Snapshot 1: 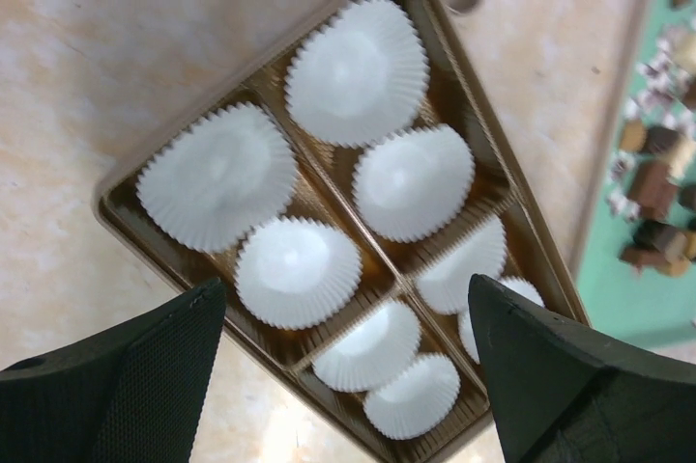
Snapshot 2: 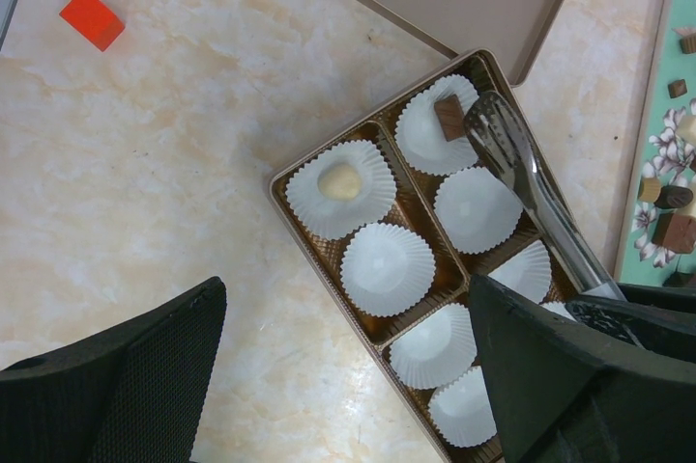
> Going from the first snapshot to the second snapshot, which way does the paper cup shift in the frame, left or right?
right
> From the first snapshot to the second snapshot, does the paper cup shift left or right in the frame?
right
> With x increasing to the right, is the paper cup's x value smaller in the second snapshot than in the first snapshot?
no
